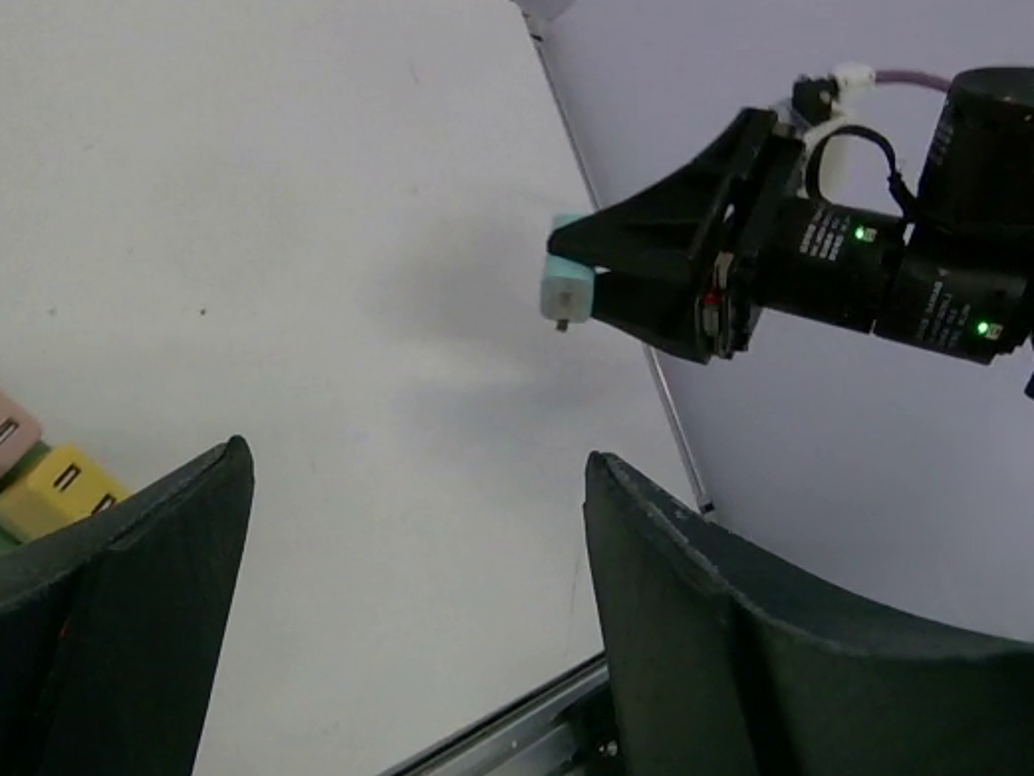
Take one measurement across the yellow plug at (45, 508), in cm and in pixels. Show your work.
True size ≈ 4.3 cm
Opposite edges: (16, 534), (98, 465)
Size in the image = √((98 - 16)² + (534 - 465)²) = 107 px
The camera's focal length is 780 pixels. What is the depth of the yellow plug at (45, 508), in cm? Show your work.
Depth = focal length × true size / size in the image = 780 × 4.3 / 107 = 31.3 cm
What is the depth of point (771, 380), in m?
0.823
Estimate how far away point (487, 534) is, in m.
0.567
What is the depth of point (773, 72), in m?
0.803
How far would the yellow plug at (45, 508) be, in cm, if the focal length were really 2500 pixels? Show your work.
Depth = focal length × true size / size in the image = 2500 × 4.3 / 107 = 100.5 cm
